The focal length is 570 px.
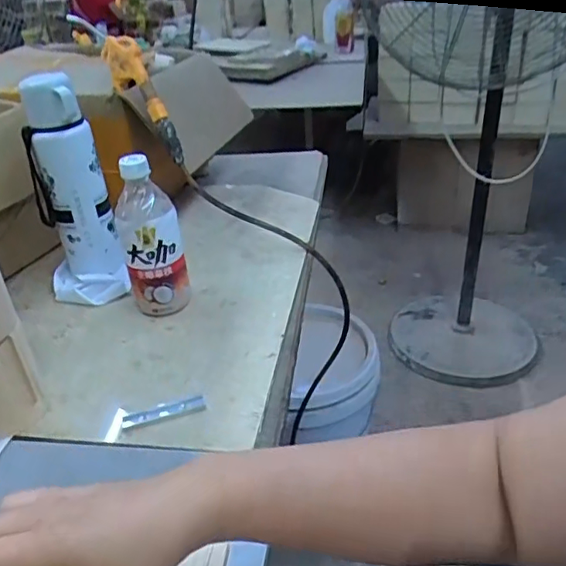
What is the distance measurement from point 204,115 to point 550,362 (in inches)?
48.62

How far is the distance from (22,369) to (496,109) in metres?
1.431

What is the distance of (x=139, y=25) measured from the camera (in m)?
2.036

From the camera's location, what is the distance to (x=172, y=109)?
102.6 centimetres

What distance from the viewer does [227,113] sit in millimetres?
979

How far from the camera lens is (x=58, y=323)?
27.12 inches

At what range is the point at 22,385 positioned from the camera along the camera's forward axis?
53.3 cm

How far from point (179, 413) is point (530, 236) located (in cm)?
213.0

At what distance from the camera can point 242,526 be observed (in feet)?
1.000

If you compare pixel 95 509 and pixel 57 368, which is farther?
pixel 57 368

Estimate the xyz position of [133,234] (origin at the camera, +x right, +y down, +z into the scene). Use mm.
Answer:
(-163, -53, 620)

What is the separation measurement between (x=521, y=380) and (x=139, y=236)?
4.279ft

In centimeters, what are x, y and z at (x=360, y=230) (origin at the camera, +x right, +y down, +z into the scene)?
(31.3, -21.3, 229.0)

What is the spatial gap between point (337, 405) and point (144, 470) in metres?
0.570

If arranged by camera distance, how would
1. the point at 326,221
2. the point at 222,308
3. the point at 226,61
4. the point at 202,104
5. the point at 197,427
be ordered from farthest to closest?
the point at 326,221 → the point at 226,61 → the point at 202,104 → the point at 222,308 → the point at 197,427

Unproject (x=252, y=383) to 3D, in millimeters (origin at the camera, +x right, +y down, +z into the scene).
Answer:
(-31, 101, 572)

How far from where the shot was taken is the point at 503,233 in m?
2.310

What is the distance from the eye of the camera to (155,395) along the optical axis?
56.7 cm

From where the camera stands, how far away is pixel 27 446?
20.61 inches

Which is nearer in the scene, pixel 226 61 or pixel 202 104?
pixel 202 104

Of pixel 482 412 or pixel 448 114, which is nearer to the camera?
pixel 482 412

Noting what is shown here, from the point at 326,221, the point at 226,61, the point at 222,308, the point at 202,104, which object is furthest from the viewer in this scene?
the point at 326,221

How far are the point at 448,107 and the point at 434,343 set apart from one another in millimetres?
928
